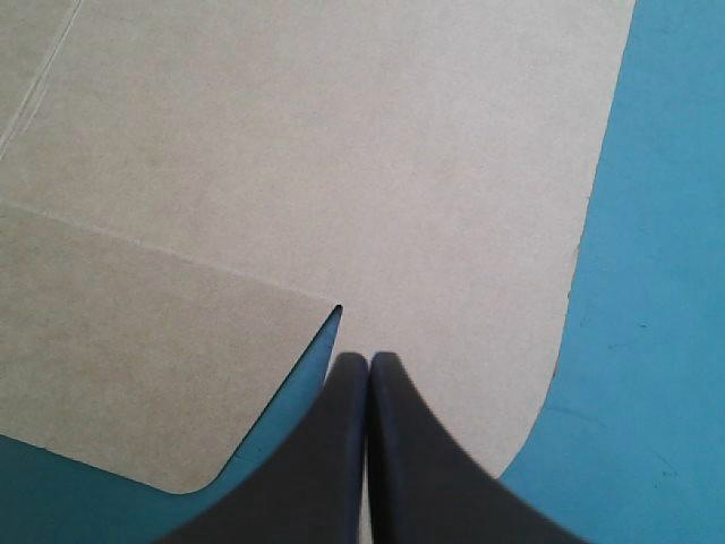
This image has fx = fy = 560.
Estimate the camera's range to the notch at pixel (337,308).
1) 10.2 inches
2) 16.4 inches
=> 1) 10.2 inches
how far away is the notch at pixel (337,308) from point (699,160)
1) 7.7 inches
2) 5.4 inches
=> 1) 7.7 inches
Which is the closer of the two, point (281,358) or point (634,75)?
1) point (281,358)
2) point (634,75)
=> 1) point (281,358)
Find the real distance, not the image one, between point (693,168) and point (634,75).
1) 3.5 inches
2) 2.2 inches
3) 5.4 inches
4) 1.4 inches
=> 2) 2.2 inches
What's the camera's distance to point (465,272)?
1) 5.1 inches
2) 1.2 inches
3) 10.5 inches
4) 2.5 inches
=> 3) 10.5 inches
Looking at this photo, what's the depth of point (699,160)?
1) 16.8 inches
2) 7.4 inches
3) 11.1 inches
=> 3) 11.1 inches
